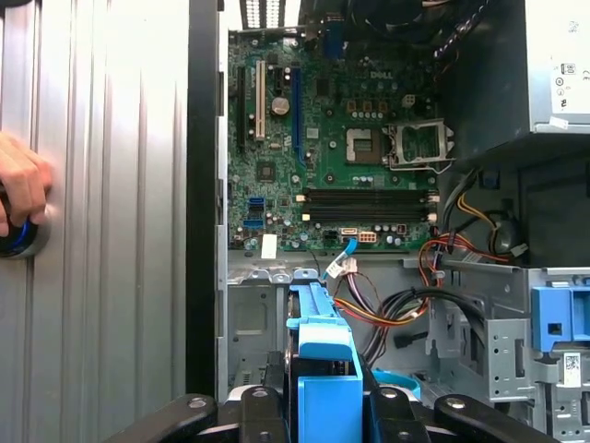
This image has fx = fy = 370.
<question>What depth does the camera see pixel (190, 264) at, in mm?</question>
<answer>Approximately 243 millimeters.</answer>
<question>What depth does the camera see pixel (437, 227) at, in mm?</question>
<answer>Approximately 411 millimeters.</answer>
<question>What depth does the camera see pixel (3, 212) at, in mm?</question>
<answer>Approximately 342 millimeters.</answer>
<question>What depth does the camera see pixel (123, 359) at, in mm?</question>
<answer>Approximately 406 millimeters.</answer>
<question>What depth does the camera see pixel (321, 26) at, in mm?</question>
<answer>Approximately 391 millimeters.</answer>
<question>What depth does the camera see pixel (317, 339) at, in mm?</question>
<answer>Approximately 119 millimeters.</answer>
